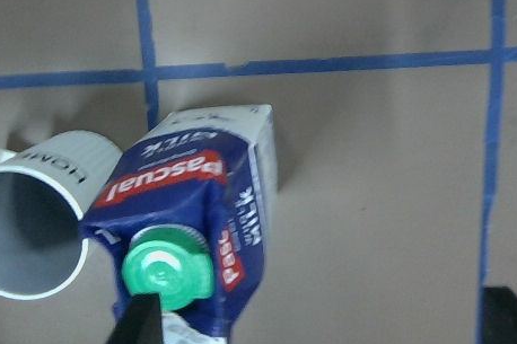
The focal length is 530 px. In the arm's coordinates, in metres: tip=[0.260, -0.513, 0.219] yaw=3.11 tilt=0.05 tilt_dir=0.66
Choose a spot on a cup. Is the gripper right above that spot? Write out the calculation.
Cup: at (11, 206)
Going straight down, the gripper lands at: (307, 146)
Gap right in the image ≈ -0.200 m
Gap up in the image ≈ -0.030 m
Image right, in the arm's axes = (cos(yaw), sin(yaw)) = (cos(3.11), sin(3.11)) = (-1.000, 0.032)
Image up, in the arm's axes = (-sin(yaw), cos(yaw)) = (-0.032, -1.000)
Move = gap right × image right + gap up × image up = -0.200 × (-1.000, 0.032) + (-0.030) × (-0.032, -1.000) = (0.201, 0.024) m
Target = tip + move = (0.260, -0.513) + (0.201, 0.024) = (0.461, -0.489) m
Distance to move = √(0.201² + 0.024²) = 0.202 m
Lined up (within 0.02 m)? 0.202 ≥ 0.02, so no
